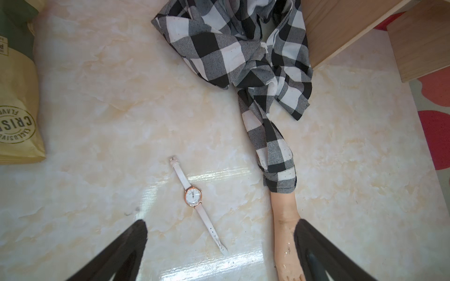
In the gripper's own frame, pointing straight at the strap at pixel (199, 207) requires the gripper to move down.
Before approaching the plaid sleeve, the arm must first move 1 inch to the left and 5 inches up.
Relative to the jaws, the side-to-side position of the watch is 2 inches to the left.
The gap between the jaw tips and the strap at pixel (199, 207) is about 8 inches.
